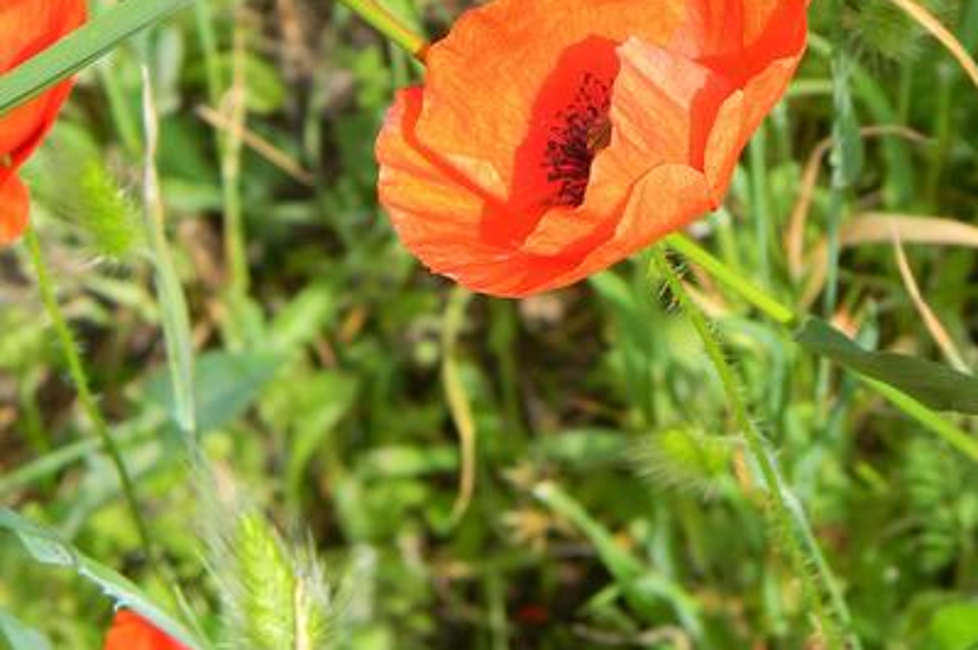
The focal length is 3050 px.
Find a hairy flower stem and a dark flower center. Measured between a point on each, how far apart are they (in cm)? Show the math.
Hairy flower stem: pixel (781, 519), depth ≈ 44.6 cm
Dark flower center: pixel (578, 140), depth ≈ 46.2 cm
Difference across the image ≈ 6.3 cm
Depth difference = 46.2 - 44.6 = 1.6 cm
Total distance = √(difference across the image² + depth difference²) = √(6.3² + 1.6²) = 6.5 cm
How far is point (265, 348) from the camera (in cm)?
68.1
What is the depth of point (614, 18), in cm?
45.1
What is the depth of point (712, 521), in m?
0.632
